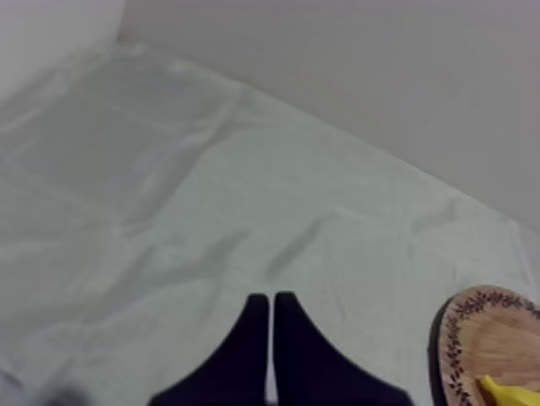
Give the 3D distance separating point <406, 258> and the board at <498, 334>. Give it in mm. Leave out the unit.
149
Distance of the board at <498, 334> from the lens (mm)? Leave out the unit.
420
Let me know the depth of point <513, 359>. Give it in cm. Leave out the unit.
39.7
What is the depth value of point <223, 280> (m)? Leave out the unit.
0.368
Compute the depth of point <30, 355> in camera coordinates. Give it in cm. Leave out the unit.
24.9
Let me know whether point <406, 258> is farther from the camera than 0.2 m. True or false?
true
